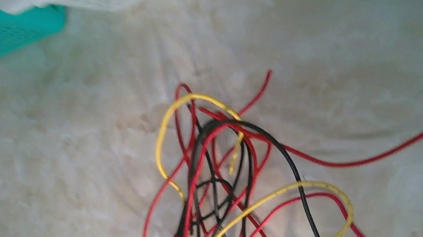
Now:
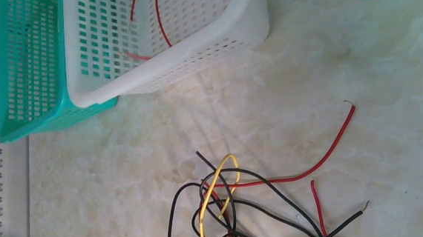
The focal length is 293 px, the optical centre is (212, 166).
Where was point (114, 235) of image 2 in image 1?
[62, 195]
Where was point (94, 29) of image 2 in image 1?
out of view
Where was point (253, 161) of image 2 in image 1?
[249, 105]
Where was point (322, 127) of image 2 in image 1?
[348, 63]
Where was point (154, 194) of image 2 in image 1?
[115, 146]
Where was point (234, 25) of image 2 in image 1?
out of view
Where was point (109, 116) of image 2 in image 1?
[54, 45]
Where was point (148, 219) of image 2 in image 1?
[106, 177]
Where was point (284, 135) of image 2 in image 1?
[295, 72]
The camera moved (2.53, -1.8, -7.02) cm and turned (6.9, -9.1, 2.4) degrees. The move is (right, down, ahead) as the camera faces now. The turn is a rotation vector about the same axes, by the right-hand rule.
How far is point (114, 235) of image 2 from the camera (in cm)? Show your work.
Match in image 1: (62, 195)
Lens distortion: small
With the camera's turn undone = (62, 195) rotated by (-6.9, 9.1, -2.4) degrees = (116, 233)
Disparity in x = 116 - 114 = 2 px, too small to triangulate
Depth ≈ 46.5 cm
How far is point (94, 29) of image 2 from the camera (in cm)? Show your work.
Match in image 1: out of view, so can't triangulate
Depth ≈ 38.1 cm
